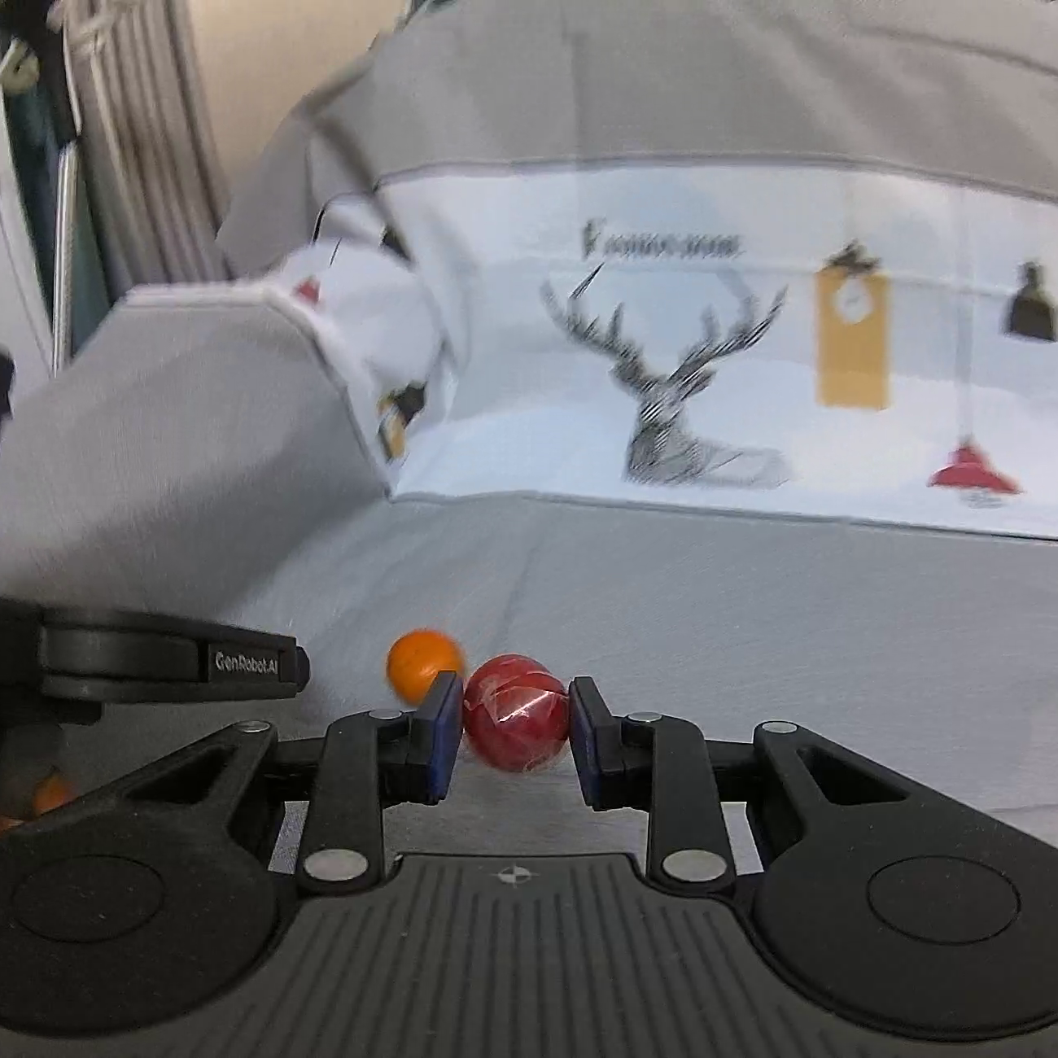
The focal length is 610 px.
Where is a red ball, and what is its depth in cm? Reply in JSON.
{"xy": [517, 725], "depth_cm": 12.6}
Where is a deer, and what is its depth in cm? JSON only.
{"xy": [674, 400], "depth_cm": 47.1}
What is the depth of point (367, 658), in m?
0.33
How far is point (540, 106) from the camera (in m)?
0.42
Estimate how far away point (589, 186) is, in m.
0.44
